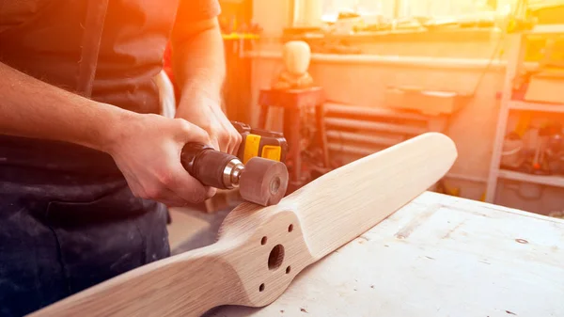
Along the viewing direction, how far away is the power hand tool near (243, 166), in mm? Answer: About 741 mm from the camera.
Could you work out the distance between the rubber sanding drum near (263, 182) and the power hand tool near (243, 166), in mm? Answer: Looks like 42 mm.
Who is nearer to the camera, the rubber sanding drum or the point at (271, 149)? Answer: Should be the rubber sanding drum.
Along the viewing direction, how far away is the point at (196, 108), in mm? Answer: Looks like 926 mm.
The point at (437, 158) or the point at (308, 198), farther from camera? Answer: The point at (437, 158) is further.
Between the point at (437, 158) and the point at (271, 149), how far is it, in mm? Answer: approx 365 mm
